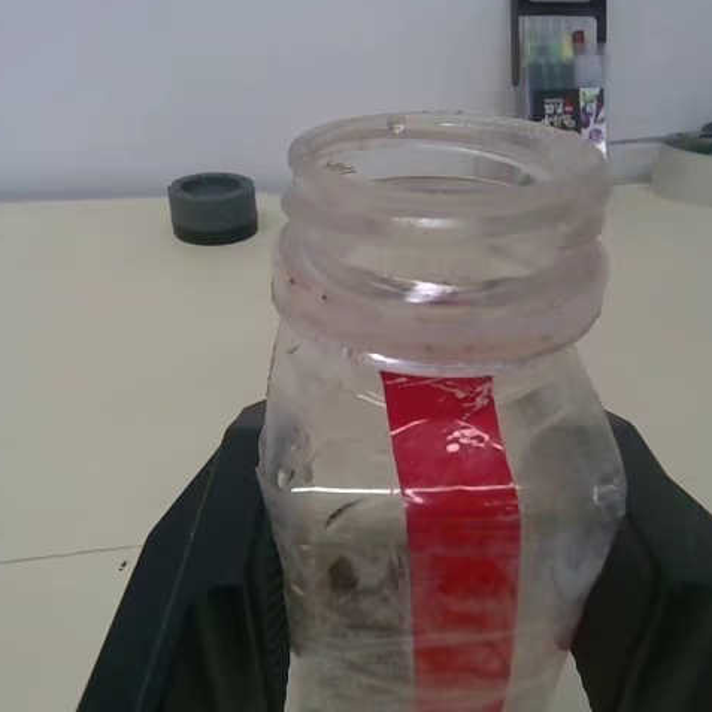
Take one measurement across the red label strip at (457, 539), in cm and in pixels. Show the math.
Actual size ≈ 1.1 cm
Edge pixels: (409, 545), (520, 533)
Size in the image = √((520 - 409)² + (545 - 533)²) = 112 px
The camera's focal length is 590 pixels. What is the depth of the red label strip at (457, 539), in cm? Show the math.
Depth = focal length × actual size / size in the image = 590 × 1.1 / 112 = 5.8 cm
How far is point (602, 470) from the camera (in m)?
0.064
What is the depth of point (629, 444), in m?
0.076
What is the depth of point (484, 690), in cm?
7.0
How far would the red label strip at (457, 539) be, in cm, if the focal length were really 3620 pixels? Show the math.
Depth = focal length × actual size / size in the image = 3620 × 1.1 / 112 = 35.6 cm
